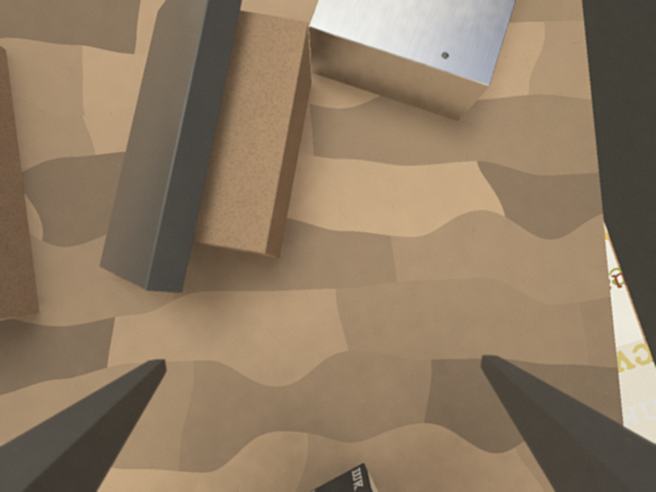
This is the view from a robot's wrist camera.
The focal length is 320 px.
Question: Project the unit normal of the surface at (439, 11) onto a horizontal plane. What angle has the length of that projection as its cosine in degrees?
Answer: 90 deg

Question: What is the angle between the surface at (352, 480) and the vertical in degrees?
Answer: 0 deg

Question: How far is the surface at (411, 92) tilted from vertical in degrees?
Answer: 0 deg

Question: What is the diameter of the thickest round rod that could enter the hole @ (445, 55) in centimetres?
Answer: 0.4cm

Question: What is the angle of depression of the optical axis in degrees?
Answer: 85 deg

